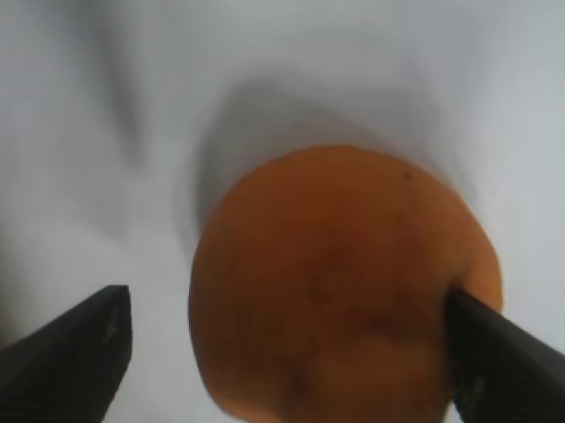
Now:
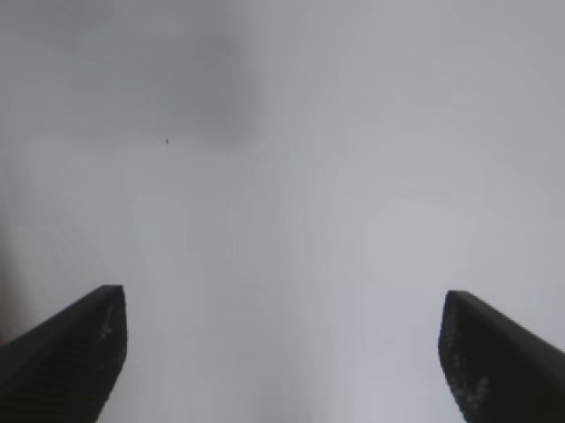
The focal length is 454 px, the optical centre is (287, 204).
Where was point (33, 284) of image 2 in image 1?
[61, 222]
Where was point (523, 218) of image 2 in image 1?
out of view
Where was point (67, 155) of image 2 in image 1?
out of view
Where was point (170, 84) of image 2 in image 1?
out of view
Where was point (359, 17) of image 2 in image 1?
out of view
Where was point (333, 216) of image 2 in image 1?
out of view
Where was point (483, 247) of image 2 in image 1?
out of view
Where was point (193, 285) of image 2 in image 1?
hidden
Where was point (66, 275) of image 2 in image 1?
[113, 213]
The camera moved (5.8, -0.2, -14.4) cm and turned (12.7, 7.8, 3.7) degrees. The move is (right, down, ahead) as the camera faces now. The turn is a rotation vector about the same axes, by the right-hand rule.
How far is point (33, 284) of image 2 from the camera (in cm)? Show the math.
Same point in image 1: (61, 222)
Lens distortion: small
Corrected for the turn = (61, 222) rotated by (-12.7, -7.8, -3.7) degrees = (-28, 350)
Parallax in y = 350 − 284 = 66 px
Pixels from centre = 350 − 204 = 146 px
Depth = (focal length × move down − pixels from centre × move ahead) ÷ parallax = (454 × (-0.2) − 146 × (-14.4)) ÷ 66 = (-90.8 − (-2102.4)) ÷ 66 = 2011.6 ÷ 66 = 30.5 cm
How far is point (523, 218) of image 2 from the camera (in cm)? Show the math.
Same point in image 1: out of view, so can't triangulate
Depth ≈ 31.1 cm
